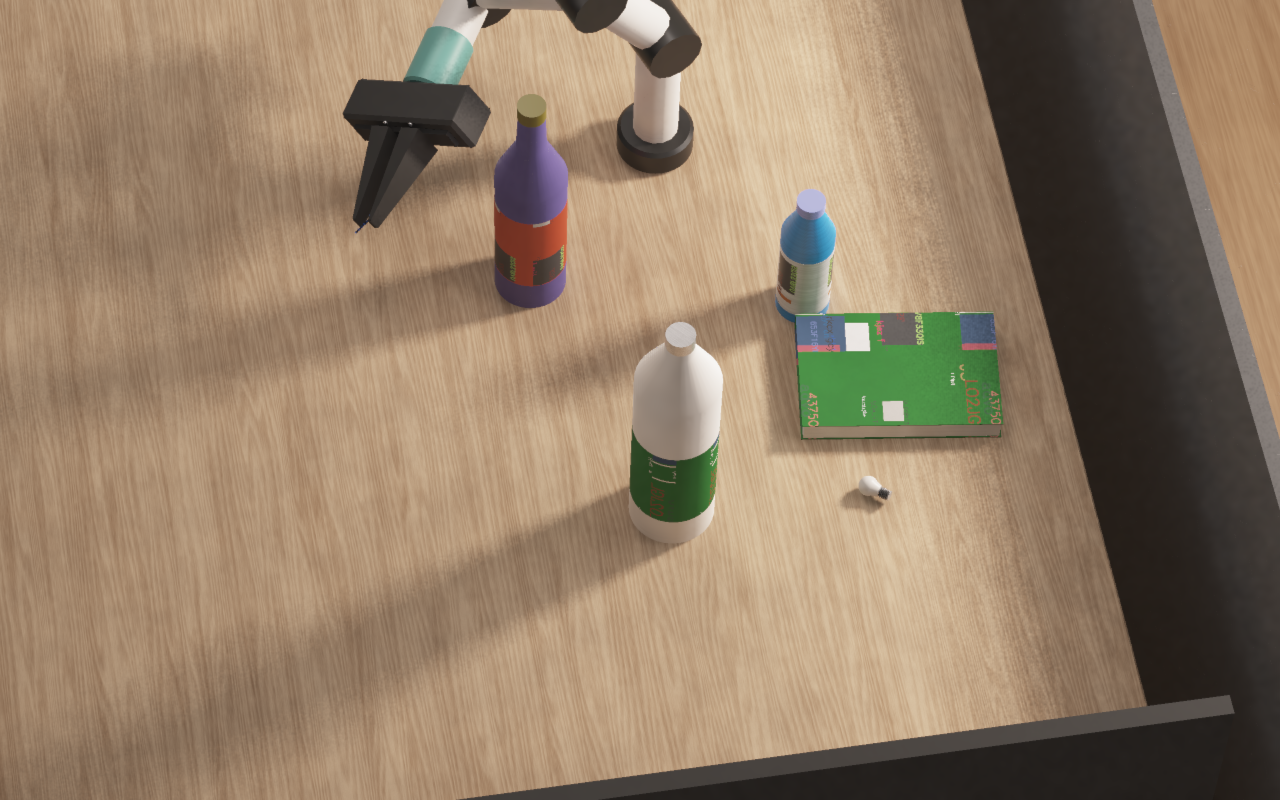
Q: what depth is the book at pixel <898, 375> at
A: 4.92 m
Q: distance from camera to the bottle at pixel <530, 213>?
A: 4.85 m
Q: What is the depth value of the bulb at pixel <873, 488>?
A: 4.85 m
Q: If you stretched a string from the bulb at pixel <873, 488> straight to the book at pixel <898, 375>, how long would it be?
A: 0.14 m
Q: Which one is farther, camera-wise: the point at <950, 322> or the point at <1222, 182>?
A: The point at <1222, 182>
